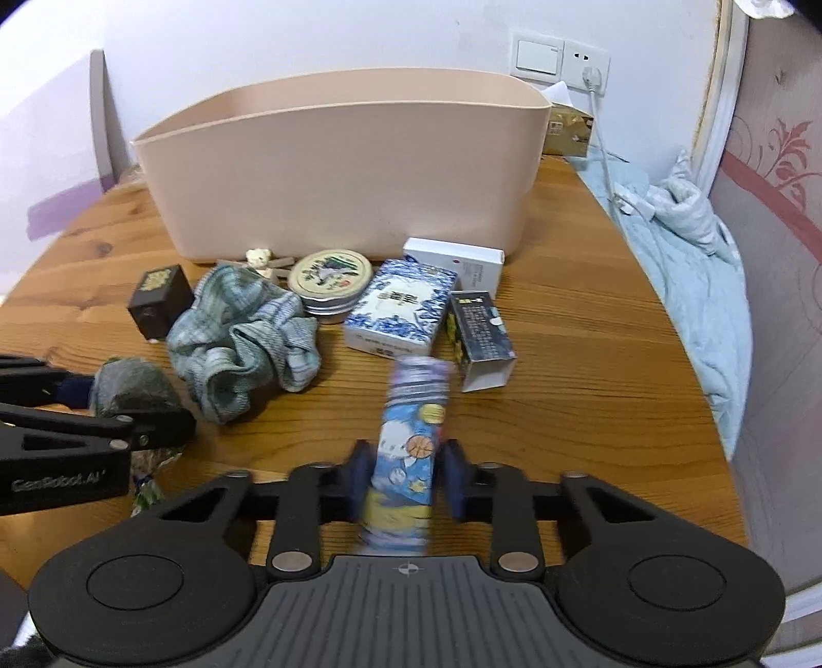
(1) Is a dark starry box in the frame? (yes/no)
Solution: yes
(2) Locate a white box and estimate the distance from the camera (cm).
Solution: (x=455, y=259), 22.1 cm
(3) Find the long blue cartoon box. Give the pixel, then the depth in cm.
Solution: (x=411, y=441), 13.1 cm
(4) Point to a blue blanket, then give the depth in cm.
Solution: (x=683, y=267), 39.4 cm
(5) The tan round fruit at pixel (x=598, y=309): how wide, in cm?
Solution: no tan round fruit visible
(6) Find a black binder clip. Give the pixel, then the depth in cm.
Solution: no black binder clip visible
